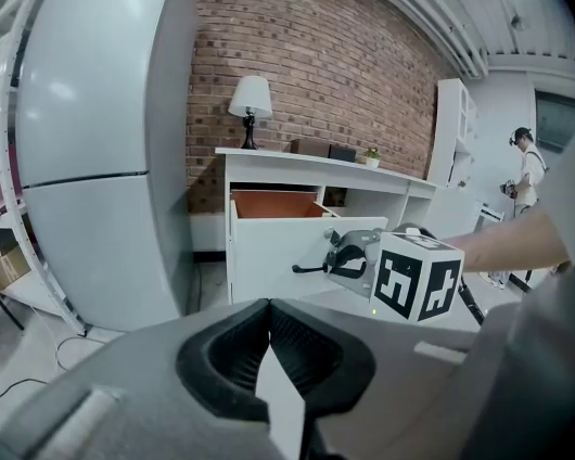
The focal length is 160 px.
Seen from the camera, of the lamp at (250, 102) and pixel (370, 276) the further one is the lamp at (250, 102).
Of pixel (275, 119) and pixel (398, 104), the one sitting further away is pixel (398, 104).
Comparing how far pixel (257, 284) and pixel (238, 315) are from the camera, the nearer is pixel (238, 315).
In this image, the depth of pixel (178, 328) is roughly six centimetres.
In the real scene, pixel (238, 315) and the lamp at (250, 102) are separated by eighty-one centimetres, point to point.
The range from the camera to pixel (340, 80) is eighty-seven centimetres.
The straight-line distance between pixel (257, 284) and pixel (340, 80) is one hundred thirty-three centimetres.
